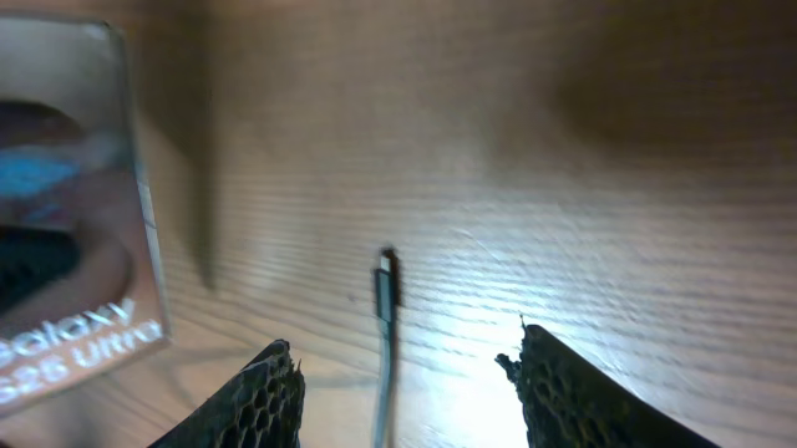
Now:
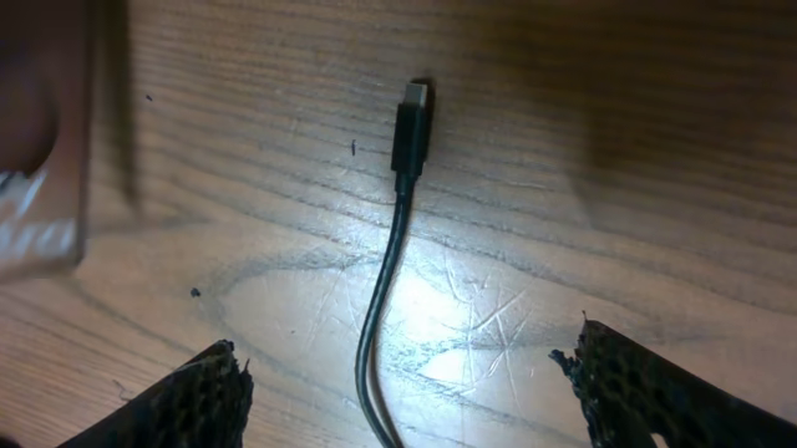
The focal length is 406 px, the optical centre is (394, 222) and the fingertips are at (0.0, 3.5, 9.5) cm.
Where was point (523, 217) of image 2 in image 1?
[480, 345]
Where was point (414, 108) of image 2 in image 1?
[379, 271]
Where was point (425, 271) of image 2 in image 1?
[417, 388]
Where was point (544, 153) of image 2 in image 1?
[483, 295]
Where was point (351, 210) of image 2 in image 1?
[360, 343]
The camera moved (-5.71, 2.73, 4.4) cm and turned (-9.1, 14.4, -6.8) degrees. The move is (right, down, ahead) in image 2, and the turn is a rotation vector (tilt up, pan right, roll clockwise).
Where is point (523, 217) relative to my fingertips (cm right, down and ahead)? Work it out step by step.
Match in image 1: (480, 345)
Lens distortion: small
With the camera's turn undone = (480, 345) rotated by (9.1, -14.4, 6.8) degrees = (365, 279)
Shift in x = 365 − 523 = -158 px
Pixels from centre = 365 − 394 = -29 px
Depth = (focal length × move right − pixels from centre × move ahead) / shift = (406 × (-5.71) − (-29) × 4.4) / (-158) = (-2318.26 − (-127.6)) / (-158) = -2190.66 / (-158) = 13.9 cm
Right of the camera = (x − centre x) × depth / focal length = (523 − 394) × 13.9 / 406 = 4.4 cm
Down from the camera = (y − centre y) × depth / focal length = (217 − 222) × 13.9 / 406 = -0.2 cm
Offset = (right, down, depth) − fingertips = (4.4, -0.2, 13.9) − (0.0, 3.5, 9.5) = (4.4, -3.7, 4.4) cm
Between the fingers? no
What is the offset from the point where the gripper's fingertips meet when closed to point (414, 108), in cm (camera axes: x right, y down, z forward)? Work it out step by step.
Match in image 1: (379, 271)
Lens distortion: small
With the camera's turn undone = (379, 271) rotated by (9.1, -14.4, 6.8) degrees = (272, 198)
Shift in x = 272 − 414 = -142 px
Pixels from centre = 272 − 394 = -122 px
Depth = (focal length × move right − pixels from centre × move ahead) / shift = (406 × (-5.71) − (-122) × 4.4) / (-142) = (-2318.26 − (-536.8)) / (-142) = -1781.46 / (-142) = 12.5 cm
Right of the camera = (x − centre x) × depth / focal length = (414 − 394) × 12.5 / 406 = 0.6 cm
Down from the camera = (y − centre y) × depth / focal length = (108 − 222) × 12.5 / 406 = -3.5 cm
Offset = (right, down, depth) − fingertips = (0.6, -3.5, 12.5) − (0.0, 3.5, 9.5) = (0.6, -7.0, 3.0) cm
Between the fingers? no
